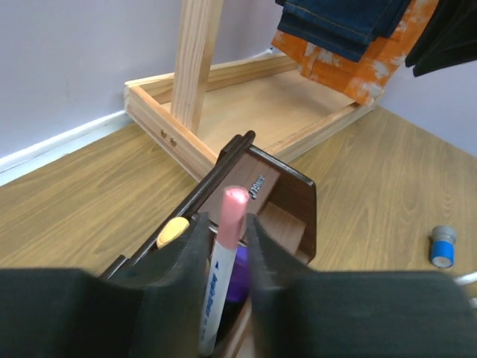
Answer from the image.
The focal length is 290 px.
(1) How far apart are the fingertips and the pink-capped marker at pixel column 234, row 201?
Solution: 0.6 in.
